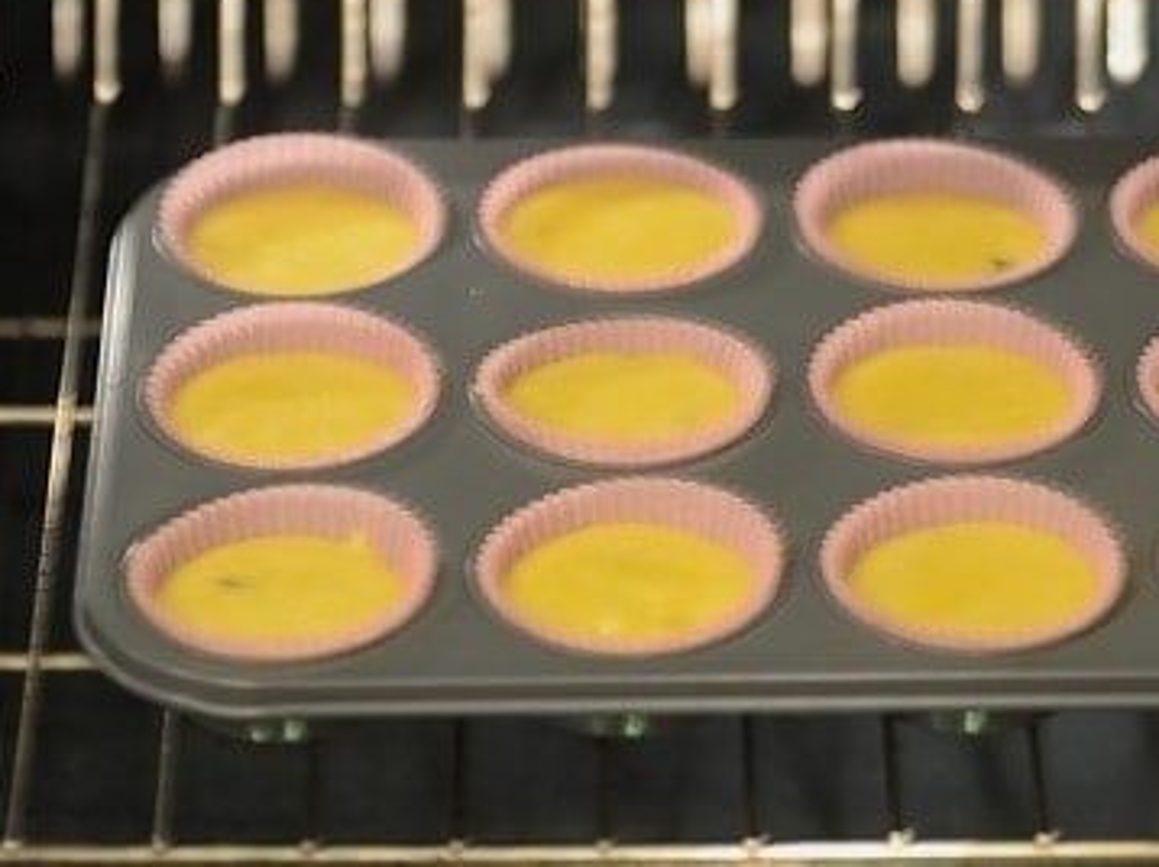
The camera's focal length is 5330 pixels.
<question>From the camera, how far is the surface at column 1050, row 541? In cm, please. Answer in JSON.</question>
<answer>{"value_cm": 125.4}</answer>
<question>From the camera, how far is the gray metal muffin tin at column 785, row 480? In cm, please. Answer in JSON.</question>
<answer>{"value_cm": 126.0}</answer>
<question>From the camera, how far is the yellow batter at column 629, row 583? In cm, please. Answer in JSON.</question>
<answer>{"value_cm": 124.2}</answer>
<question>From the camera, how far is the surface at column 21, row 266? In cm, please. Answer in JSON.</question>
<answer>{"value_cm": 148.4}</answer>
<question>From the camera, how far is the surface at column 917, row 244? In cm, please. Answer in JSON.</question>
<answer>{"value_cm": 136.0}</answer>
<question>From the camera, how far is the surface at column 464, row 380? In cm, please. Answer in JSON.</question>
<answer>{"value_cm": 128.9}</answer>
